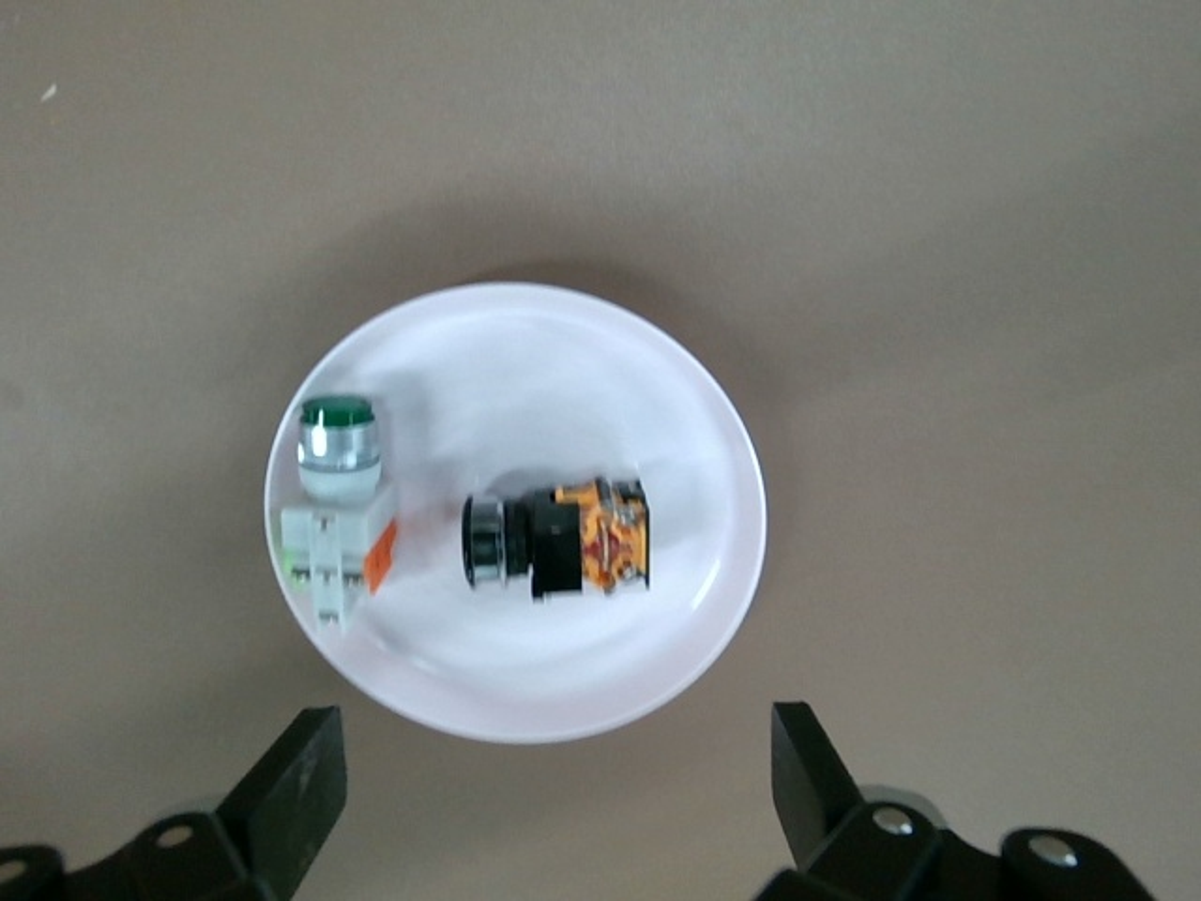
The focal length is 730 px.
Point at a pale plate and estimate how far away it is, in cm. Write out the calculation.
Location: (501, 385)
Endpoints: (267, 513), (764, 513)
Apparent span = 764 - 267 = 497 px
Real span ~ 18.3 cm
Distance from the camera = focal length * real span / apparent span = 730 * 18.3 / 497 = 26.9 cm
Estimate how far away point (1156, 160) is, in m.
0.25
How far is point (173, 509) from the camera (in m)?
0.29
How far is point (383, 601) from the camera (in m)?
0.30
